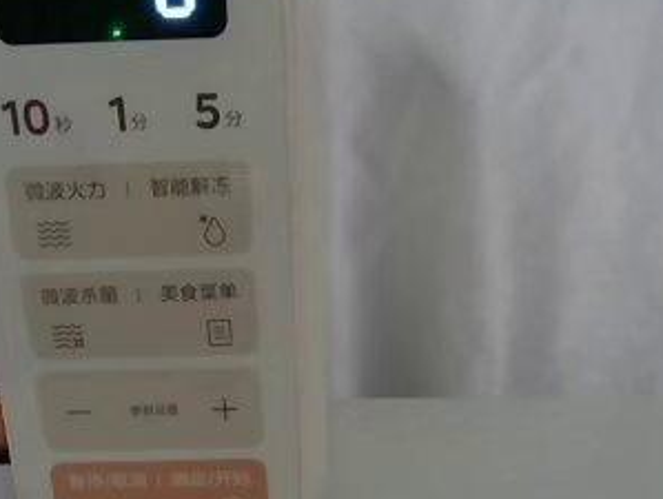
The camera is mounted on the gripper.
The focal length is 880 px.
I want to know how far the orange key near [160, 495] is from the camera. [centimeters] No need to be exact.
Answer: 23
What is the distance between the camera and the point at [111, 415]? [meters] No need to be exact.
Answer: 0.22
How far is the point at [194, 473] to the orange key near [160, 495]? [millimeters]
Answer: 12
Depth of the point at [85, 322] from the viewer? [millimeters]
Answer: 218
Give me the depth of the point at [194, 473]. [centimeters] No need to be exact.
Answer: 23
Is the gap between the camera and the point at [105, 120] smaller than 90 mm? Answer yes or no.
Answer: No.
